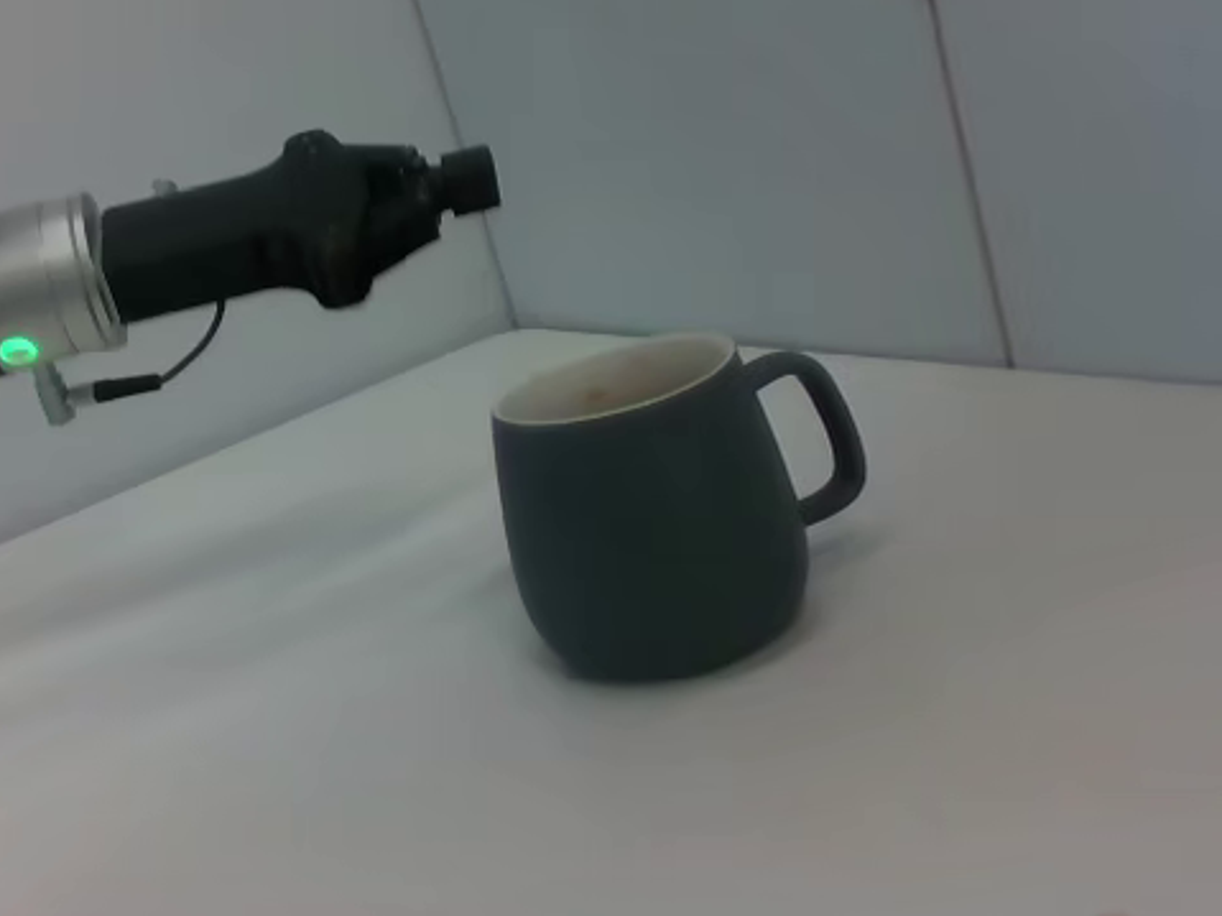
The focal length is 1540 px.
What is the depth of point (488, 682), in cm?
50.0
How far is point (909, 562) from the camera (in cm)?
49.9
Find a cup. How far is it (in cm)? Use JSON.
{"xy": [656, 503], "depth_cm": 45.9}
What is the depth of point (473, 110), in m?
0.930
